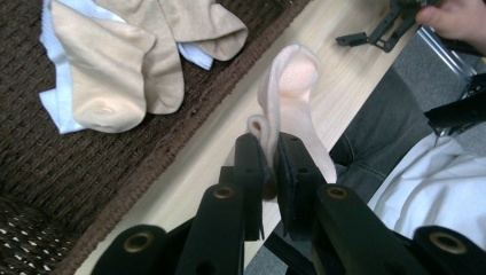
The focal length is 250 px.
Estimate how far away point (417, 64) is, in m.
1.257
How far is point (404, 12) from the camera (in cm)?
31.2
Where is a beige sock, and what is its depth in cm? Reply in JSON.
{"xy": [107, 45], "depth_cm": 23.7}
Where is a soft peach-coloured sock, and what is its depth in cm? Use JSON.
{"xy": [140, 12], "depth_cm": 26.8}
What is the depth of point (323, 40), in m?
0.359
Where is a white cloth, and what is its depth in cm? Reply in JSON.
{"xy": [431, 193], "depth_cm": 41.8}
